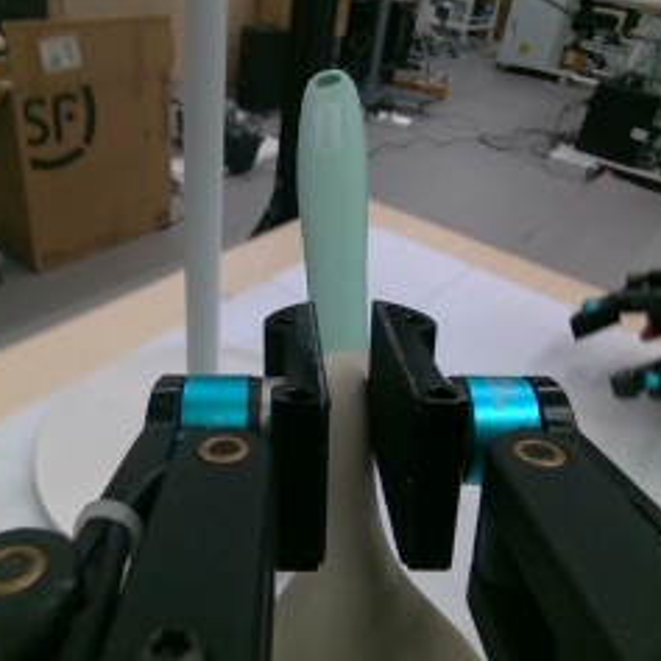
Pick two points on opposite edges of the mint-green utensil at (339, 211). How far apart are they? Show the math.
Actual span ≈ 1.7 cm
Opposite edges: (300, 212), (367, 211)
Span in pixels = sqrt((367 - 300)^2 + (212 - 211)^2) = 67 px
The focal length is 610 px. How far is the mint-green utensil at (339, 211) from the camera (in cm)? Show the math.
Depth = focal length * actual span / span in pixels = 610 * 1.7 / 67 = 15.5 cm
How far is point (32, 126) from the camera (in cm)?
154.5
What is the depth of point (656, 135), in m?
3.005
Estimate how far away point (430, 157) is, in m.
3.036
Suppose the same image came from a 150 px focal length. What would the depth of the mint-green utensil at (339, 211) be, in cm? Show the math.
Depth = focal length * actual span / span in pixels = 150 * 1.7 / 67 = 3.8 cm
